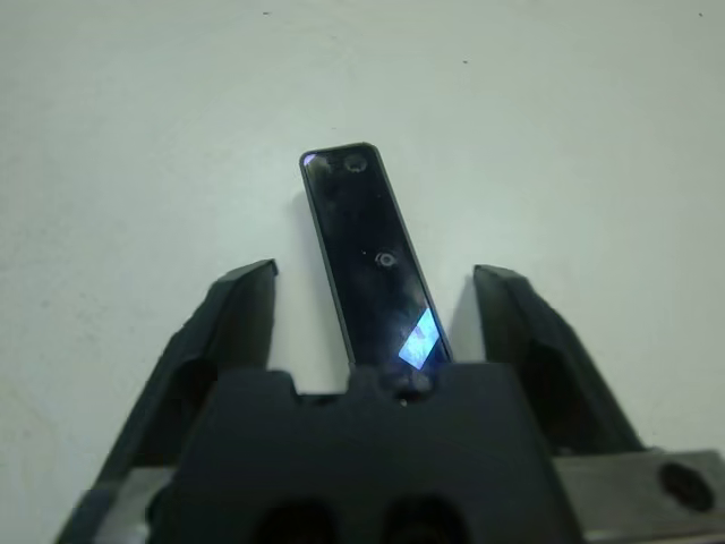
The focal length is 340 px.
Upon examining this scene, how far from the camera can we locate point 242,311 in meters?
0.095

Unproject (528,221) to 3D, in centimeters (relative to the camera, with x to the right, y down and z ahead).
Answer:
(6.4, -2.9, 14.0)

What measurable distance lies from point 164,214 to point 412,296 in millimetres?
105

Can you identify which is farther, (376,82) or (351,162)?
(376,82)

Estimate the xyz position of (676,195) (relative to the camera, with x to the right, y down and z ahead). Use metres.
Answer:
(0.136, -0.043, 0.148)

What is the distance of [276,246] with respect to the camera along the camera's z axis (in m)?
0.132

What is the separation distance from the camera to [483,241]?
136mm

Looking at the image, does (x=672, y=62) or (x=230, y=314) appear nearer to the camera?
(x=230, y=314)

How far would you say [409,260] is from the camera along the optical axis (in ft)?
0.361

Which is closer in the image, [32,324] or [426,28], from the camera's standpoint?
[32,324]

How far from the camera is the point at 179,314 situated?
4.76 inches

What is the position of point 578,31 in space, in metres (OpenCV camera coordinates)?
(0.113, -0.144, 0.183)

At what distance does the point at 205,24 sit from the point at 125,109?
0.211ft

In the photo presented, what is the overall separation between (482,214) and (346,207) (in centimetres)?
6.0

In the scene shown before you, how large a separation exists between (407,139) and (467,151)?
2.7 cm

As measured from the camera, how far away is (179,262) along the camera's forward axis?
0.418 feet

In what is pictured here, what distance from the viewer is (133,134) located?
0.479 ft

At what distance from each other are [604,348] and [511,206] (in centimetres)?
6.5

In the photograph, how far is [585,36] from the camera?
181 millimetres

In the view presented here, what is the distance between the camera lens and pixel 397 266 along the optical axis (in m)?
0.109

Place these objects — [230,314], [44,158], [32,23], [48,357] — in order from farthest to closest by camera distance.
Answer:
1. [32,23]
2. [44,158]
3. [48,357]
4. [230,314]

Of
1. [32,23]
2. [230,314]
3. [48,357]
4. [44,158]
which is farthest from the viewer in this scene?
[32,23]

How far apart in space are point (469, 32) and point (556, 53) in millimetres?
47
